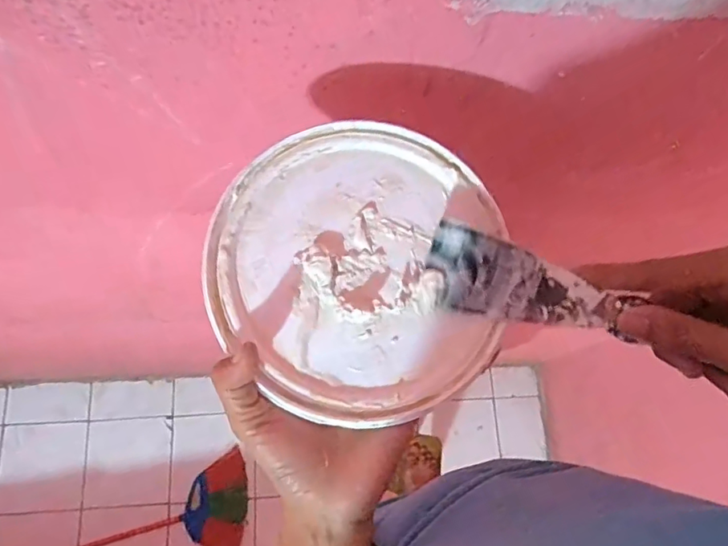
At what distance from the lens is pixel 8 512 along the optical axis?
1.99 meters

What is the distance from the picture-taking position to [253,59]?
1.227 ft

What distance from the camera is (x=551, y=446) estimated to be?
205.6 centimetres

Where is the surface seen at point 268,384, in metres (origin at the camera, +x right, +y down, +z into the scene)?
(-0.052, 0.061, 0.291)

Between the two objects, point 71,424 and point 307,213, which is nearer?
point 307,213

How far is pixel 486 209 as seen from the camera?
1.068ft

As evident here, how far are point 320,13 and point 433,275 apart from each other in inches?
7.17

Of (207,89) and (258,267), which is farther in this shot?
(207,89)

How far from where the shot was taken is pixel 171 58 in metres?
0.37

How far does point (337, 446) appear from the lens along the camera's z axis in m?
0.29

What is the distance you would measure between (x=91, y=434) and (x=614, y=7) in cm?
224.9

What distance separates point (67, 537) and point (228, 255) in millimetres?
2224

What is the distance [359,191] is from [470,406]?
1.92 meters

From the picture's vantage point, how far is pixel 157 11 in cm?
33.2

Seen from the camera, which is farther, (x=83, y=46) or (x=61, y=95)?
(x=61, y=95)

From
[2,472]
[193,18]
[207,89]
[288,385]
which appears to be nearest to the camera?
[288,385]

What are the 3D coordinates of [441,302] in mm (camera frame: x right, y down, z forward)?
(46, 17, 312)

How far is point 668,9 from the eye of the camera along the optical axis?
33.8 centimetres

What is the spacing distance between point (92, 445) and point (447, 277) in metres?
2.18

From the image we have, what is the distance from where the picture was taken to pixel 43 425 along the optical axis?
6.740ft

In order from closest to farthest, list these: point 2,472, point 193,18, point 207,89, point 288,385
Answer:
point 288,385 → point 193,18 → point 207,89 → point 2,472

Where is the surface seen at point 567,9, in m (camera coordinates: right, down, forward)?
(0.130, -0.168, 0.339)

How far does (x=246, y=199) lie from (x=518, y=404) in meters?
2.00
